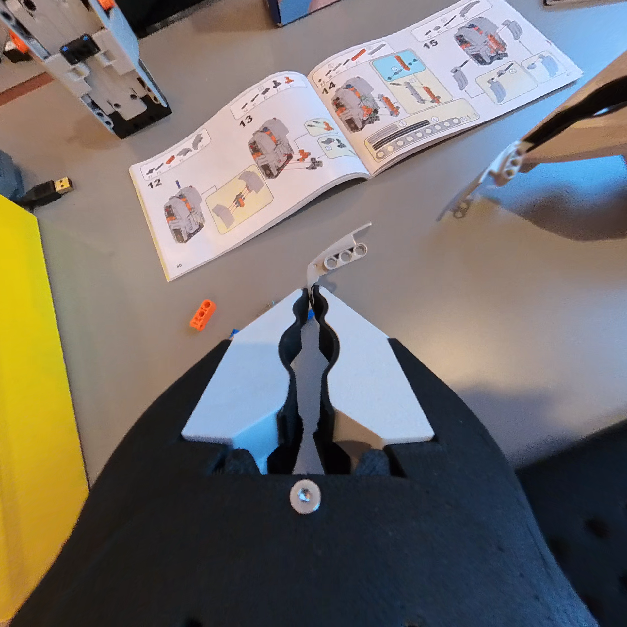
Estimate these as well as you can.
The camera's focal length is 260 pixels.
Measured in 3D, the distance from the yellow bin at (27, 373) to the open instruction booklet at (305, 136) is 0.258 m.
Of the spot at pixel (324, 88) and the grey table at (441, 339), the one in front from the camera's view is the grey table at (441, 339).
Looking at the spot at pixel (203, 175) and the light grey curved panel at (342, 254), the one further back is the spot at pixel (203, 175).
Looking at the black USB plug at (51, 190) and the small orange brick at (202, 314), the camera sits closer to the small orange brick.
